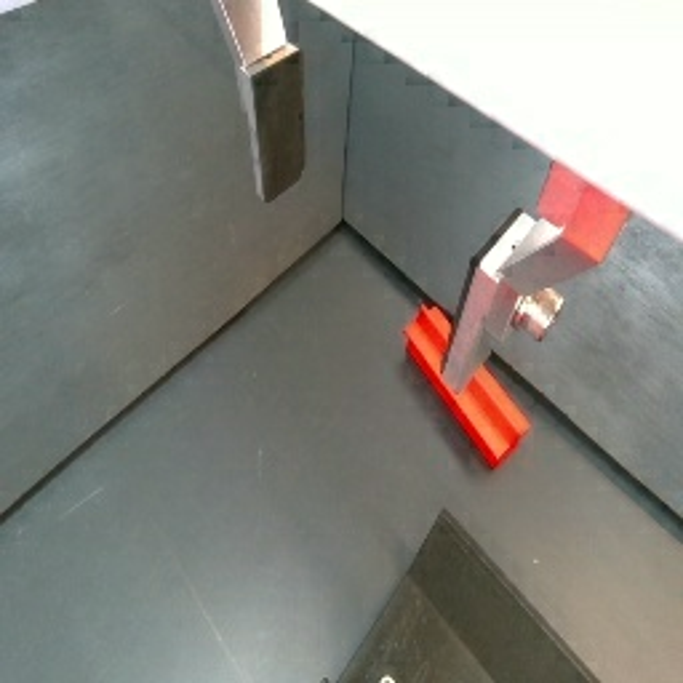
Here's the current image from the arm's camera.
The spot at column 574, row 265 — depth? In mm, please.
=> 94mm
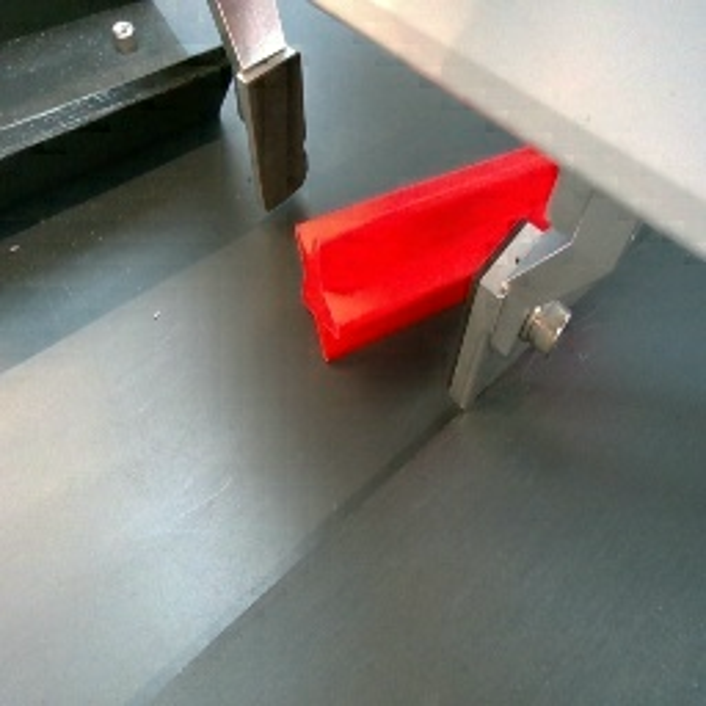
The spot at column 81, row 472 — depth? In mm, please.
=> 124mm
